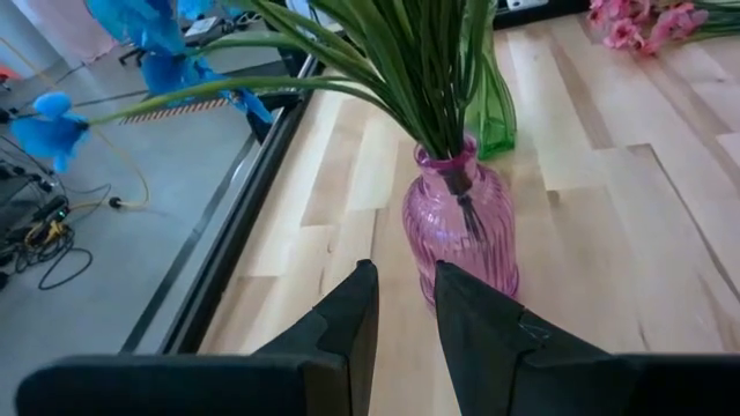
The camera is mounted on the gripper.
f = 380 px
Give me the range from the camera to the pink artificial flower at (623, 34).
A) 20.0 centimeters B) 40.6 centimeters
B
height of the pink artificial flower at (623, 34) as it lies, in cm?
2.0 centimeters
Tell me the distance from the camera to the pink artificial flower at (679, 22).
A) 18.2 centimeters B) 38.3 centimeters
B
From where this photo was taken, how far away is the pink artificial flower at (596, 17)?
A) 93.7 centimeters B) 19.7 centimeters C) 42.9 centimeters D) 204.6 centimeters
C
